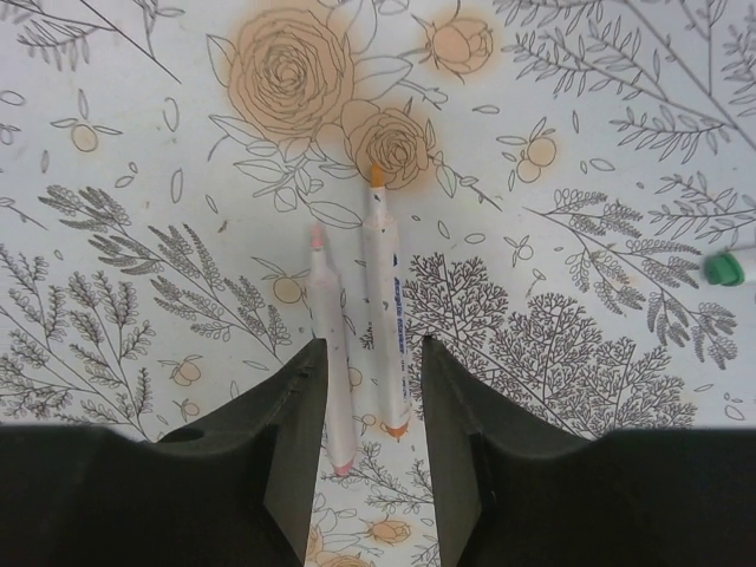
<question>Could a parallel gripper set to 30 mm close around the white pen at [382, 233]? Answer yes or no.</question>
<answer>Yes</answer>
